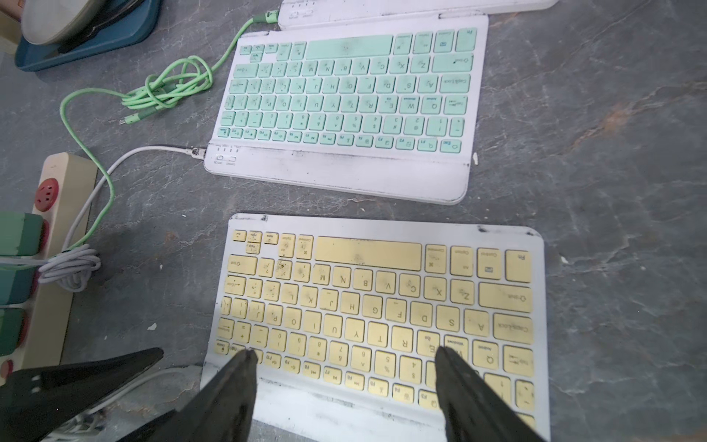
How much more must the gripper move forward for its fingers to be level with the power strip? Approximately 8.2 inches.
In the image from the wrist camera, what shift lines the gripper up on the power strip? Left 12.7 inches and up 0.0 inches.
